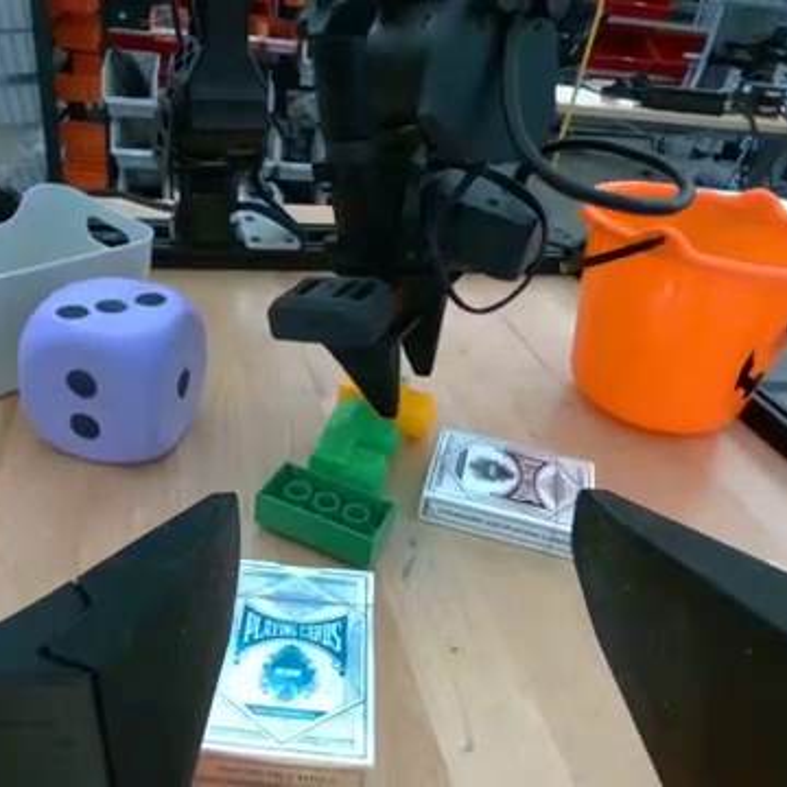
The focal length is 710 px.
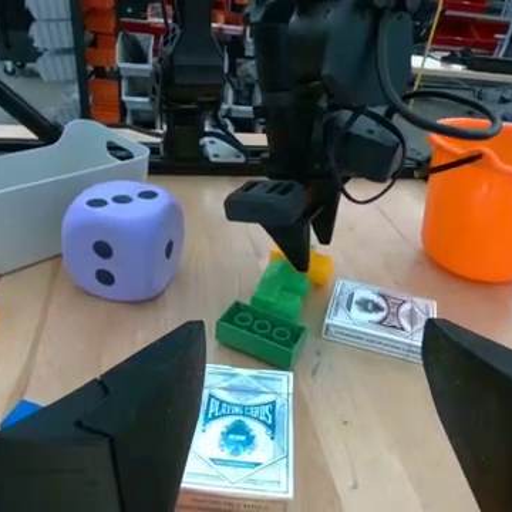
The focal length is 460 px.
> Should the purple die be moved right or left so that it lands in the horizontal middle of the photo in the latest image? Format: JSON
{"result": "right"}
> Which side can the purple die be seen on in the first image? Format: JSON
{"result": "left"}
